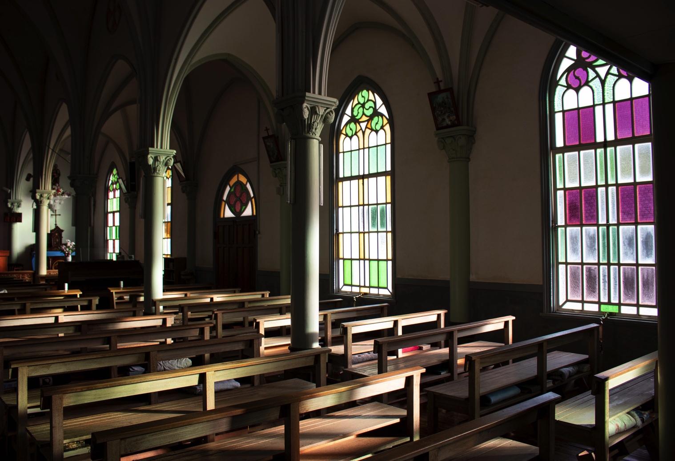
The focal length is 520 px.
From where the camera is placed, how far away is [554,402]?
8.55 ft

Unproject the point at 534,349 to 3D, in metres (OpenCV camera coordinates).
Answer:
(1.62, 0.98, 4.30)

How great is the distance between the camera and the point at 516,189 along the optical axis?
24.4ft

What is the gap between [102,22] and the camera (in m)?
11.0

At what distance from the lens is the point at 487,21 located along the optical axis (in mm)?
7594

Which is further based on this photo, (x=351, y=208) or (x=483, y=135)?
(x=351, y=208)

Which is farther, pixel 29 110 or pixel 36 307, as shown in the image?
pixel 29 110

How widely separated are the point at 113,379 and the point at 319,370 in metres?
1.45

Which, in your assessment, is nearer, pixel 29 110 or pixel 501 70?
pixel 501 70

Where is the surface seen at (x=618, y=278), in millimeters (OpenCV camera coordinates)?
(3504, 596, 6488)

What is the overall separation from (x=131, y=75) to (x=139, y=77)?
9.99 ft

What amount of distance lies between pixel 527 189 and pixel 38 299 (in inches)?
293

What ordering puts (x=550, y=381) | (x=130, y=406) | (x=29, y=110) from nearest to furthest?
(x=130, y=406)
(x=550, y=381)
(x=29, y=110)

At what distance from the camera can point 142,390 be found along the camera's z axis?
119 inches

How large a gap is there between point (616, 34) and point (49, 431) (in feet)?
12.1

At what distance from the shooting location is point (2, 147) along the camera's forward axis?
64.6 feet

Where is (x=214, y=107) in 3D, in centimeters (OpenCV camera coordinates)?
(-330, -330, 1391)

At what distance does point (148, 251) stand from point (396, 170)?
174 inches

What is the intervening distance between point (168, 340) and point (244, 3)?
5.29 metres

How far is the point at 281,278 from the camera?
10484 millimetres

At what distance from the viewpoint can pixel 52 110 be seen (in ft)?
46.3

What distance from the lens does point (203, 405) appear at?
3.16 m

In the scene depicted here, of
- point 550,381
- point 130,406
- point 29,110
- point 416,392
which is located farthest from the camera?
point 29,110
